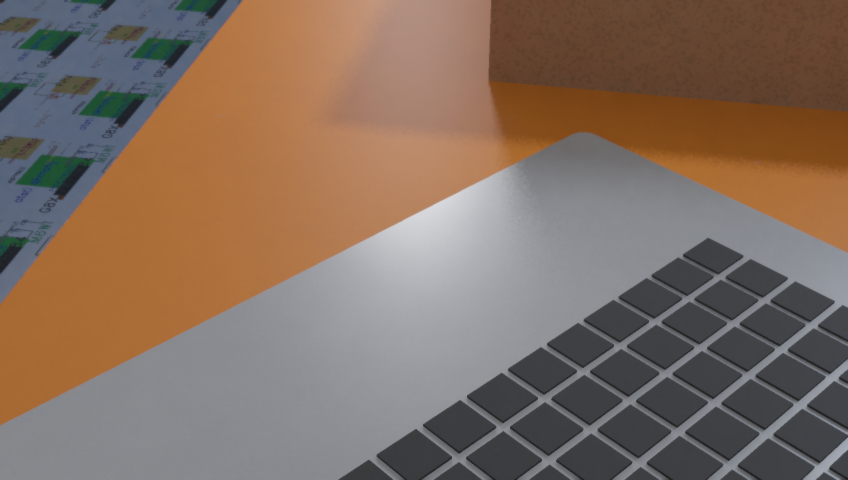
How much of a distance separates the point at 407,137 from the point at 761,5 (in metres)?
0.175

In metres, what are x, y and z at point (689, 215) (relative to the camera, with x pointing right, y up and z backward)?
(0.105, 0.010, -0.443)

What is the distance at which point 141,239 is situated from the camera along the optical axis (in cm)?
45.1

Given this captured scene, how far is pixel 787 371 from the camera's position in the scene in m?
0.365

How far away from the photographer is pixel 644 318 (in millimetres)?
388

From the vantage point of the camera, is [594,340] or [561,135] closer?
[594,340]

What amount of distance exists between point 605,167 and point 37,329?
0.775 ft

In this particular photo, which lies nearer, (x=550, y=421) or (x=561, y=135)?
(x=550, y=421)

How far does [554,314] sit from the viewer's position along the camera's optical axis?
391 millimetres

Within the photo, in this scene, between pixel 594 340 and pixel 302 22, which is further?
pixel 302 22

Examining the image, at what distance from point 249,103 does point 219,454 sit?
0.249 m

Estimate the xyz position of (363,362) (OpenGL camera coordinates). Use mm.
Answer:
(-20, -41, -370)

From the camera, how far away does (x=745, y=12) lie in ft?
1.708

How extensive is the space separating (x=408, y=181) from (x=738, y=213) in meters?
0.140

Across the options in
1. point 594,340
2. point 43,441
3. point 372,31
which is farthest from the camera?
point 372,31

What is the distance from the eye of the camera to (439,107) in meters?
0.543

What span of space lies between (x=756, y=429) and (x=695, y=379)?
0.086 feet

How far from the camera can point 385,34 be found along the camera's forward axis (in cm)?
61.2

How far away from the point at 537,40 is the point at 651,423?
0.256m

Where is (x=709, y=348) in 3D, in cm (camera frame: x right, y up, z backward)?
(9.6, -3.6, -37.5)

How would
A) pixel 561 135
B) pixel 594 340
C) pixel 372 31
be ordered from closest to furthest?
pixel 594 340
pixel 561 135
pixel 372 31

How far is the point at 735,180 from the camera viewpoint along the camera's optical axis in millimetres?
487

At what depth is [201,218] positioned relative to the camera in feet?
1.519
